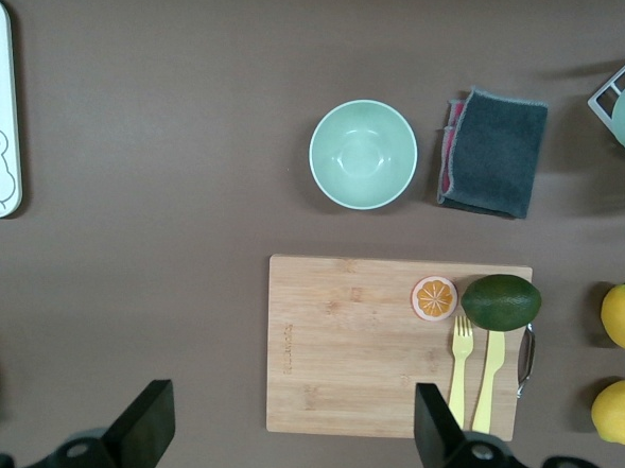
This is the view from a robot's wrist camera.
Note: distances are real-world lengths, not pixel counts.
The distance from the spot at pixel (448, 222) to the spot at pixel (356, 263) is 128 mm.
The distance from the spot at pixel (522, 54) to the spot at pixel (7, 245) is 694 mm.
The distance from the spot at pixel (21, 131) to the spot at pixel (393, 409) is 595 mm.
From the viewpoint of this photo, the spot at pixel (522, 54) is 489 mm away.
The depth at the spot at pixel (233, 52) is 506 mm.
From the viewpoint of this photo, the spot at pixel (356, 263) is 512 mm away.
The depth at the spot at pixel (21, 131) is 528 mm.
